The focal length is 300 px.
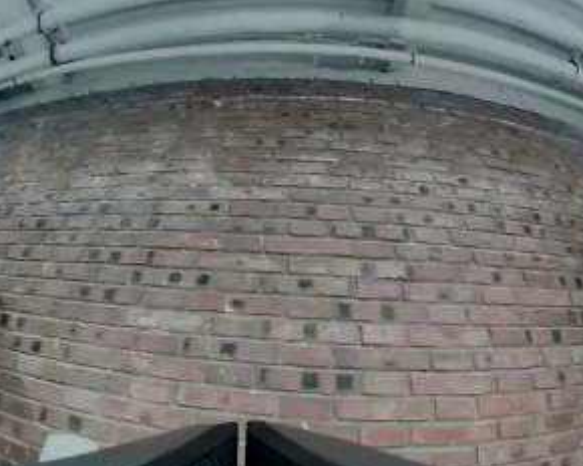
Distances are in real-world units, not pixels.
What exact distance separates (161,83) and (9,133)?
82.6 cm

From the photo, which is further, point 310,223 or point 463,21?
point 463,21

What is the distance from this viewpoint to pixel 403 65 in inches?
51.25

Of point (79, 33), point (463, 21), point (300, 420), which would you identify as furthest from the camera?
point (463, 21)

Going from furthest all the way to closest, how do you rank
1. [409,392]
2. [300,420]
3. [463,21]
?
1. [463,21]
2. [409,392]
3. [300,420]

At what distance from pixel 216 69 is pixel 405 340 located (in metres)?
1.30

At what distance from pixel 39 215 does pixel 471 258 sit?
4.551 ft

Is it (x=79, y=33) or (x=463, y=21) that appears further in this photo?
(x=463, y=21)

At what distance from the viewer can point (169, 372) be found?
0.62 m

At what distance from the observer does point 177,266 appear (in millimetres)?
772

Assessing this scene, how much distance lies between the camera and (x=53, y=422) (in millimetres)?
517

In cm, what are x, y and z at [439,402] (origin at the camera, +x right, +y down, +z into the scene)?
(35.4, 37.9, 62.0)

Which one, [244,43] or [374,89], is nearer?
[244,43]

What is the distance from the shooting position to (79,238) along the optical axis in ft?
2.64

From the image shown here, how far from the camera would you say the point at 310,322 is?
0.71m

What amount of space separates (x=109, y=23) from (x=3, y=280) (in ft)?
3.65

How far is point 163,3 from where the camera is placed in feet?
3.35

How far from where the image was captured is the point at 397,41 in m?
1.15

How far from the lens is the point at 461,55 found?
1152 mm

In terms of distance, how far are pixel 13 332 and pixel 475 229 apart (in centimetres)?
140.6

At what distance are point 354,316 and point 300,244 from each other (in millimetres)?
238

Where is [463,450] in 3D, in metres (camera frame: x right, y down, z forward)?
(0.411, 0.477, 0.559)

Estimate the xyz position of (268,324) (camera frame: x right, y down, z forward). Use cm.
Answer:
(-5.2, 21.7, 70.1)
